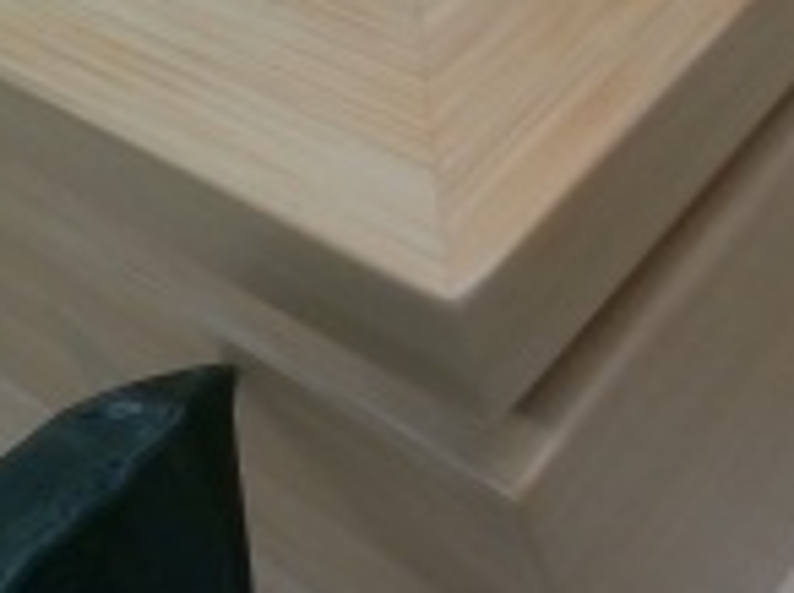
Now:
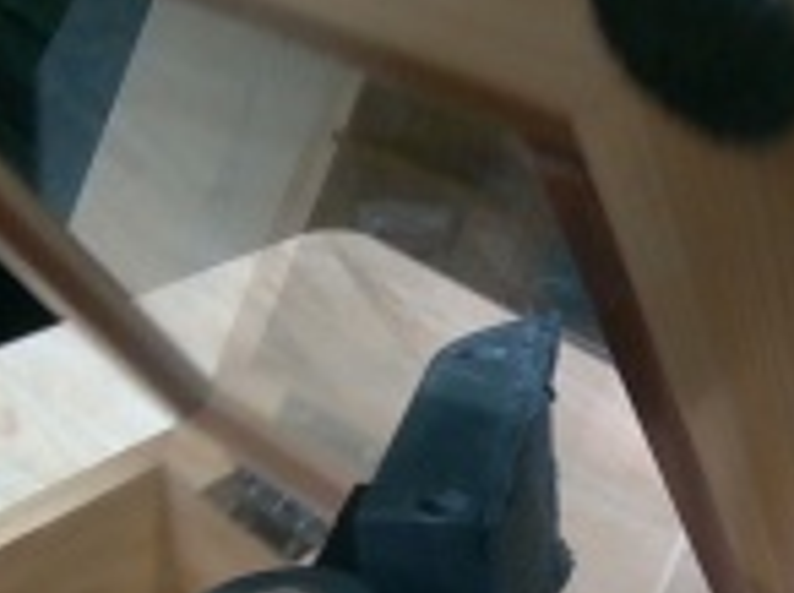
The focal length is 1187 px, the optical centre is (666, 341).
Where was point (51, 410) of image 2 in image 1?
out of view
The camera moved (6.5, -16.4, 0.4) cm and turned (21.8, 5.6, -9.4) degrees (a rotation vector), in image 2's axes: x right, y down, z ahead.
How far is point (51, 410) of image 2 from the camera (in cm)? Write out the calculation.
Same point in image 1: out of view, so can't triangulate
Depth by eye: about 44.4 cm
